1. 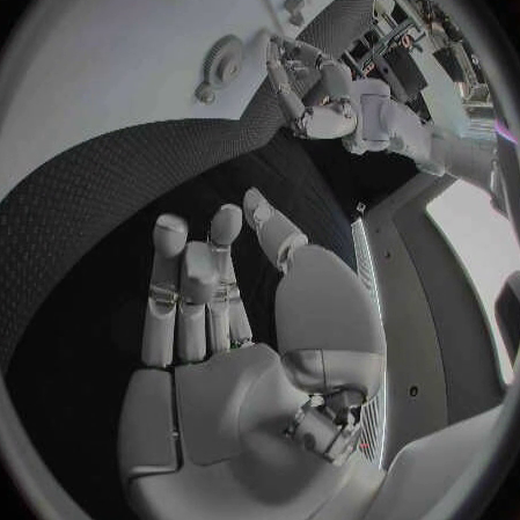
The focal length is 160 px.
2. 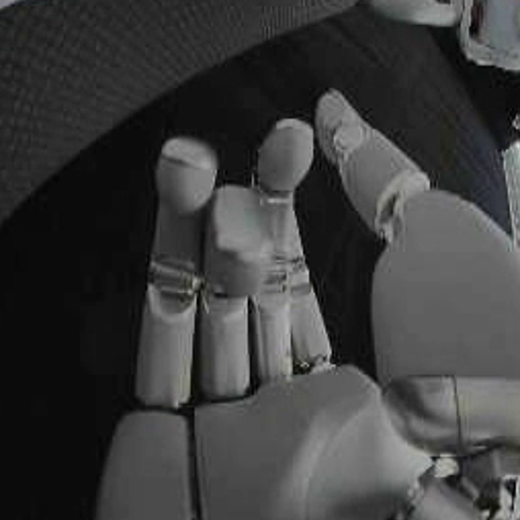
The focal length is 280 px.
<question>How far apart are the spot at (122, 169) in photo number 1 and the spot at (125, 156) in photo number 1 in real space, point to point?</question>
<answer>0.6 in or so.</answer>
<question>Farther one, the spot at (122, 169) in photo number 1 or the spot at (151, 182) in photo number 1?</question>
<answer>That's the spot at (151, 182) in photo number 1.</answer>
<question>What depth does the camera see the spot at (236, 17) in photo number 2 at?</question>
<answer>Maybe 10.6 in.</answer>
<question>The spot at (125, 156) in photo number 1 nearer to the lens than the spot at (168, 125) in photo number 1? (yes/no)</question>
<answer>Yes</answer>
